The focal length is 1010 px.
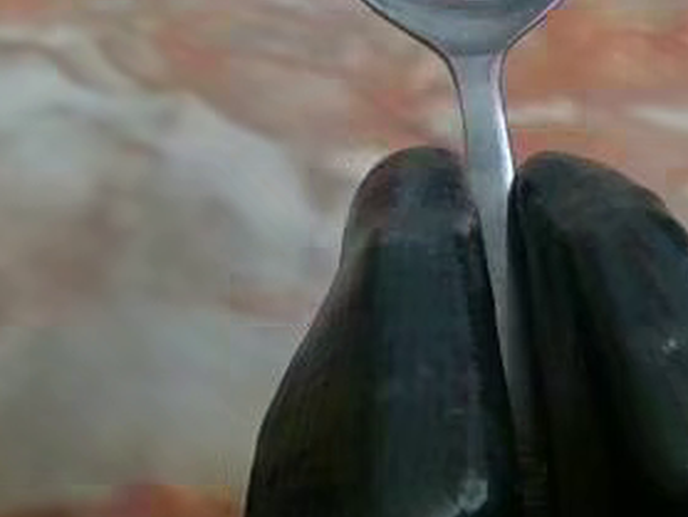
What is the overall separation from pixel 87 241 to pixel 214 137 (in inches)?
1.35

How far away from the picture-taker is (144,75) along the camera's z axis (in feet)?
0.725

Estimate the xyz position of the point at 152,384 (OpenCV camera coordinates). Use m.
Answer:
(-0.031, 0.020, 0.166)

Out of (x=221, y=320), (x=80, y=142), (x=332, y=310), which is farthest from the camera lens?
(x=80, y=142)

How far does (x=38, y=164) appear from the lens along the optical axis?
0.203 m

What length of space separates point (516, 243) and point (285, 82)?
0.135m

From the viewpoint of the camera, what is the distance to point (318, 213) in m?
0.187

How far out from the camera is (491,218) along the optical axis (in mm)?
97

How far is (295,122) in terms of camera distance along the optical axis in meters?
0.206

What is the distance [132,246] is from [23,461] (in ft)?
0.143

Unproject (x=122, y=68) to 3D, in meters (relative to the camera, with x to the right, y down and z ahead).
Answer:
(-0.050, -0.043, 0.223)

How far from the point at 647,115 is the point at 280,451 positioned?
0.509 ft

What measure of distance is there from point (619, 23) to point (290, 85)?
0.252 feet

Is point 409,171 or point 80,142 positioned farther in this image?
point 80,142

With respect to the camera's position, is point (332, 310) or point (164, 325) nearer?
point (332, 310)

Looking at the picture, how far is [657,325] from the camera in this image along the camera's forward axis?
0.215 feet

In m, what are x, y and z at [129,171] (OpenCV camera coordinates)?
(-0.042, -0.017, 0.199)

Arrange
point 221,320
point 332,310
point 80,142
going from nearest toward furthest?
point 332,310 → point 221,320 → point 80,142

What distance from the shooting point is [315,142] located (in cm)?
20.1

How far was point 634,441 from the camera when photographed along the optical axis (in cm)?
6.2

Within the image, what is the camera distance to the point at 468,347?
6.6cm

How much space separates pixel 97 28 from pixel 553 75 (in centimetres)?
10.8

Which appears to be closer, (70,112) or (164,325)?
(164,325)
